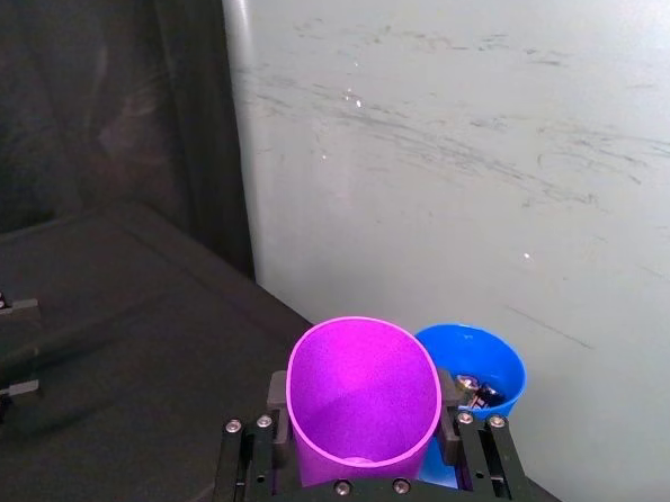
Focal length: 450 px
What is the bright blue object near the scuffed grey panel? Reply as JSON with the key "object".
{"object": "cup"}
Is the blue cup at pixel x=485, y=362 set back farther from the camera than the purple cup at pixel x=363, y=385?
Yes
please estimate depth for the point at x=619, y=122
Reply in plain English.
Looking through the camera, the point at x=619, y=122 is about 45.0 cm away.
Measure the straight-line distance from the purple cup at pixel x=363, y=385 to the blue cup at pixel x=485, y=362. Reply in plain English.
The real-world distance between the purple cup at pixel x=363, y=385 and the blue cup at pixel x=485, y=362 is approximately 11.4 cm.
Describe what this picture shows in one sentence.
A black gripper holds an empty purple cup in front of a blue cup with a few small items inside, beside a scuffed grey wall and a surface covered in black cloth.
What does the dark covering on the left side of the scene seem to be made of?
It seems to be made of black fabric.
